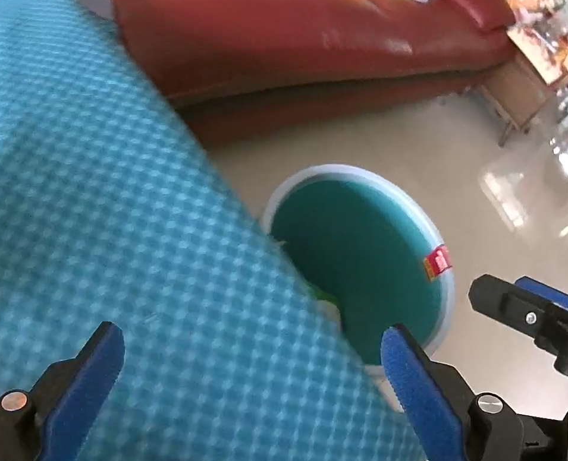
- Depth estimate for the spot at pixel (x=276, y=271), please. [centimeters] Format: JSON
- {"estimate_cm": 24.3}
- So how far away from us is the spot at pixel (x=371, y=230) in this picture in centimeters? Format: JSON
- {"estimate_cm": 47.2}
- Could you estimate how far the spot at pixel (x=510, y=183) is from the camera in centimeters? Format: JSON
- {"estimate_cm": 152.5}
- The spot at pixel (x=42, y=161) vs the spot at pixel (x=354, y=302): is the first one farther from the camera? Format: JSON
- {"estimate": false}
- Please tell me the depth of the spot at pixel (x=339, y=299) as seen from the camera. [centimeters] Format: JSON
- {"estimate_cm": 58.3}
